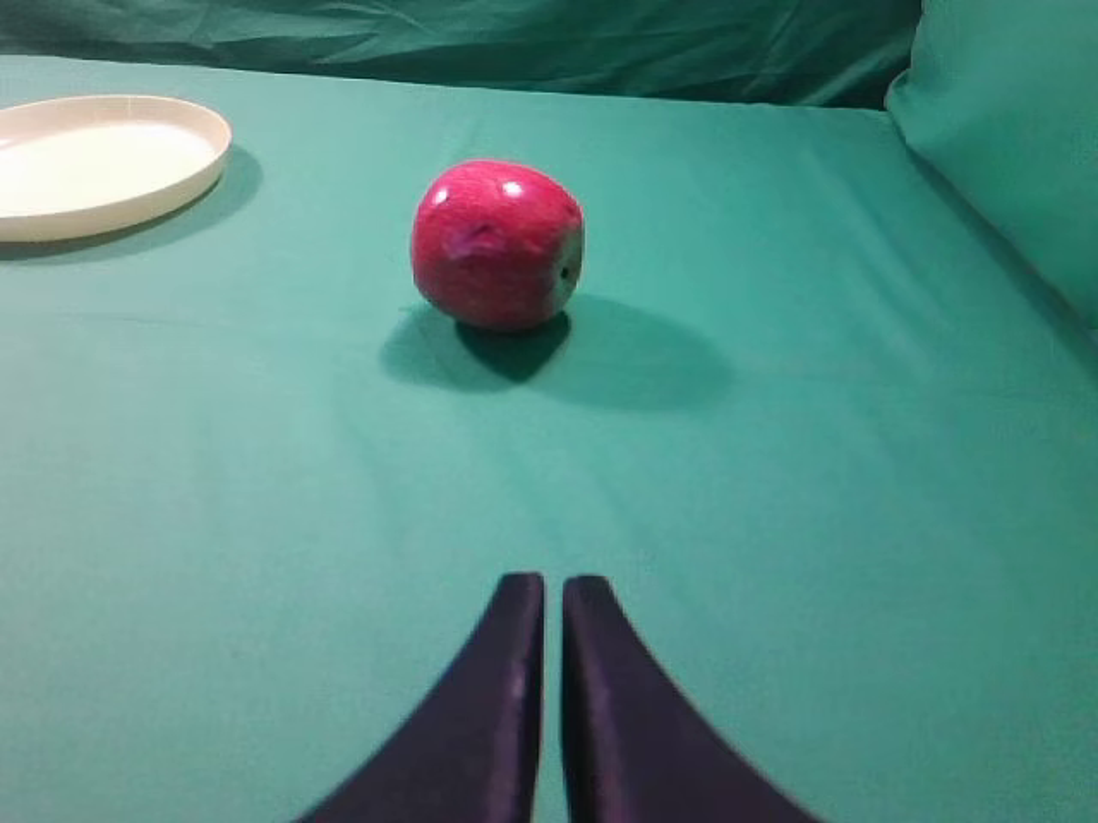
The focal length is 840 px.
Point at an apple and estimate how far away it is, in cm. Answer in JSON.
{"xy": [498, 242], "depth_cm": 36.4}
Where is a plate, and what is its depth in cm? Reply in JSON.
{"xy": [103, 162], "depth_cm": 54.9}
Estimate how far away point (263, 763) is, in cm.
24.2
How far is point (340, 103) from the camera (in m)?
0.648
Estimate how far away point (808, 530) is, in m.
0.315
